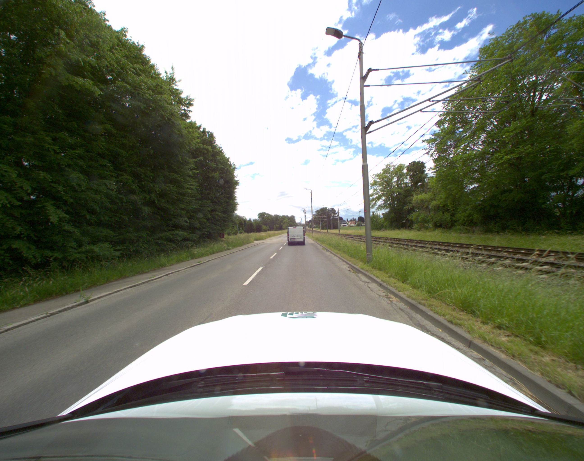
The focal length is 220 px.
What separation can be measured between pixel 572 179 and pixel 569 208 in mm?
4113

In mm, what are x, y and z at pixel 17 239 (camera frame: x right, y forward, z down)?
(-9623, 7561, 352)

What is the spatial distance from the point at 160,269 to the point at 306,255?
303 inches

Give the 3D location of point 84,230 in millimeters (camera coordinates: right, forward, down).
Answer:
(-9048, 9335, 54)

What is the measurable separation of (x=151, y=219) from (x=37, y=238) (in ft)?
25.6

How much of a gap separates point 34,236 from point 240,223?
5060cm

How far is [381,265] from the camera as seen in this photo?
7477mm

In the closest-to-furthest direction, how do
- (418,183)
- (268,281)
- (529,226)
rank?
(268,281) < (529,226) < (418,183)

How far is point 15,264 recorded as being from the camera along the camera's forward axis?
24.1ft

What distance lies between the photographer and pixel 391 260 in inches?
279

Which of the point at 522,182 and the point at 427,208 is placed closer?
the point at 522,182

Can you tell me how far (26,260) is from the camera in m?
7.55

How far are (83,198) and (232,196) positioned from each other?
1953 cm

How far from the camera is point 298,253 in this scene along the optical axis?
1476cm

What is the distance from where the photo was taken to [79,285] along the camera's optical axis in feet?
23.5

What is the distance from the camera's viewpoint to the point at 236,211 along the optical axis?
2998cm

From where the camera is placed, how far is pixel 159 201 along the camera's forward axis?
525 inches

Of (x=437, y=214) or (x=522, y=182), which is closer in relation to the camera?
(x=522, y=182)

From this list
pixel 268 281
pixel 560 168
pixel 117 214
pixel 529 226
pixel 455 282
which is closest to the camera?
pixel 455 282

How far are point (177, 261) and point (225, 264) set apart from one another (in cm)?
397

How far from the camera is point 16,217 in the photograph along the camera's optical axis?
7.47 meters

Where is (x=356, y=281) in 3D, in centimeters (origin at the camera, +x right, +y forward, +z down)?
(177, 638, 150)

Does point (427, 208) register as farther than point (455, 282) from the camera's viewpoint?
Yes
